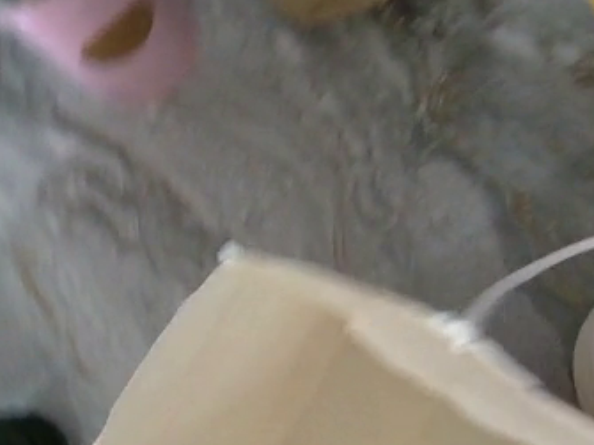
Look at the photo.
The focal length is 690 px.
The image puts the surface at 73,435 at a depth of forty-eight centimetres.
The depth of the surface at 412,243 is forty-six centimetres.
Looking through the camera, the surface at 578,254 is about forty-four centimetres away.
Along the camera's viewing axis, the surface at 394,201 is forty-seven centimetres out.
